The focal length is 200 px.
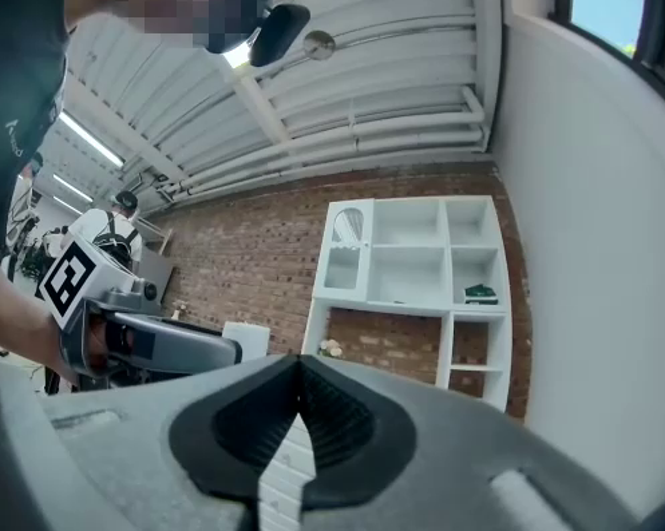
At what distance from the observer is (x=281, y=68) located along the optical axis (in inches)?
51.56

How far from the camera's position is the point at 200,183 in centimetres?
237.3

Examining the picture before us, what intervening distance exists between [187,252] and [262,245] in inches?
50.68

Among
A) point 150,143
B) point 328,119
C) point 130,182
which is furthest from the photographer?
point 130,182

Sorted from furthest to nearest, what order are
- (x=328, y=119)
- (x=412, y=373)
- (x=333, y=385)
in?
1. (x=328, y=119)
2. (x=412, y=373)
3. (x=333, y=385)

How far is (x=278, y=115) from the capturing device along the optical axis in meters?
1.751

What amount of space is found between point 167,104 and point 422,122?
9.221 feet

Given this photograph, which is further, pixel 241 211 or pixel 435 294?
pixel 241 211

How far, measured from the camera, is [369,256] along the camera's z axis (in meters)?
1.165

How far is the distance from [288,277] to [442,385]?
51.94 inches

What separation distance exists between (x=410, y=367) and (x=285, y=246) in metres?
1.380

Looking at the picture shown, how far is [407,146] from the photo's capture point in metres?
1.603

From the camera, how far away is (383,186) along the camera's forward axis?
1.763m

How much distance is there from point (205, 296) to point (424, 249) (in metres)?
2.064

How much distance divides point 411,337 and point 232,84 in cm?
247.2

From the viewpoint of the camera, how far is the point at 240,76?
3.791ft

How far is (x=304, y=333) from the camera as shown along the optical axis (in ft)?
4.817

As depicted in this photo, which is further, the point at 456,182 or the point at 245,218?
the point at 245,218

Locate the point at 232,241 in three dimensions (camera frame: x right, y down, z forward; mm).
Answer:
(-1127, -264, 2079)

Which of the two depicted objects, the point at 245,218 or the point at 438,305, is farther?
the point at 245,218

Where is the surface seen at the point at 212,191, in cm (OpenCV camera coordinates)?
(-163.9, -100.8, 234.6)

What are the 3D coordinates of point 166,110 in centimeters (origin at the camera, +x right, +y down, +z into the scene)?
(-201.1, -193.8, 156.4)

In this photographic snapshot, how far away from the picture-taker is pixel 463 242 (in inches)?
50.92
